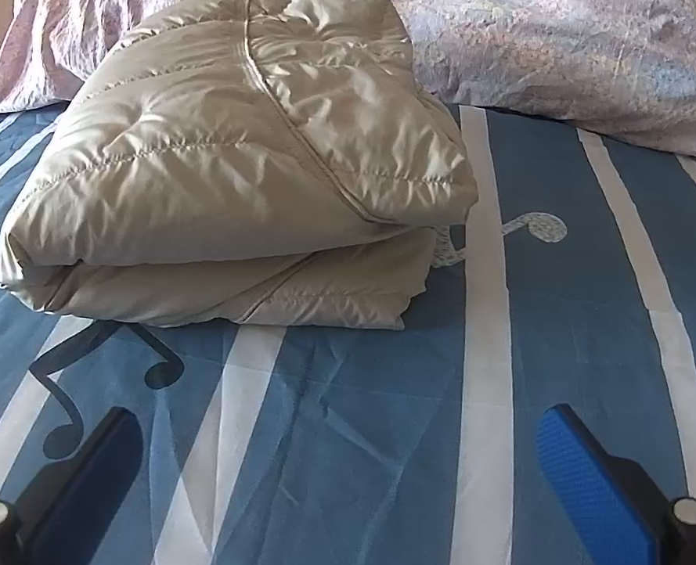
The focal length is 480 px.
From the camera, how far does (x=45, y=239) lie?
0.672 ft

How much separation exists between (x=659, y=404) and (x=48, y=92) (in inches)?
28.84

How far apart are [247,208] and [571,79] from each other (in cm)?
37.7

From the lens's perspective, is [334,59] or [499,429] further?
[334,59]

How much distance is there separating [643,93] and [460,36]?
19.8 centimetres

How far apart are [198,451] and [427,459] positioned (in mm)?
112

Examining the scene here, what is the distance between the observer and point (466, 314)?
282 mm

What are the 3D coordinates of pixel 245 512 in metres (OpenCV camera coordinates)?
(-0.046, 0.105, 0.198)

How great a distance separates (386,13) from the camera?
33.8cm

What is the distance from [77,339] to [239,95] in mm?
180

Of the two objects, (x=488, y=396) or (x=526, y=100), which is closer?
(x=488, y=396)

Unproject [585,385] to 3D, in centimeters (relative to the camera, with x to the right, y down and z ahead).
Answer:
(13.2, 5.7, 24.1)

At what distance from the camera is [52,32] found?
495 millimetres

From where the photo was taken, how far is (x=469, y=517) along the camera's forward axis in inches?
7.65

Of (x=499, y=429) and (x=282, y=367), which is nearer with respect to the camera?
(x=499, y=429)

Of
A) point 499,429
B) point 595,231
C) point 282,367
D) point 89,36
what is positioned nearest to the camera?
point 499,429

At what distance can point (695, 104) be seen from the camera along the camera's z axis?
1.254 ft

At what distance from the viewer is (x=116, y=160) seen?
0.214 m

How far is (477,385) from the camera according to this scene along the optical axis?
24.6 centimetres

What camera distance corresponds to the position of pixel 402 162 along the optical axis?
0.755 ft

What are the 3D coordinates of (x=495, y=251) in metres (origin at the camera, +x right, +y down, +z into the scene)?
(0.102, -0.021, 0.321)

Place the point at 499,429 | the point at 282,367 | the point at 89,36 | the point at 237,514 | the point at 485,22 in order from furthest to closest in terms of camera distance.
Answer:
the point at 89,36
the point at 485,22
the point at 282,367
the point at 499,429
the point at 237,514
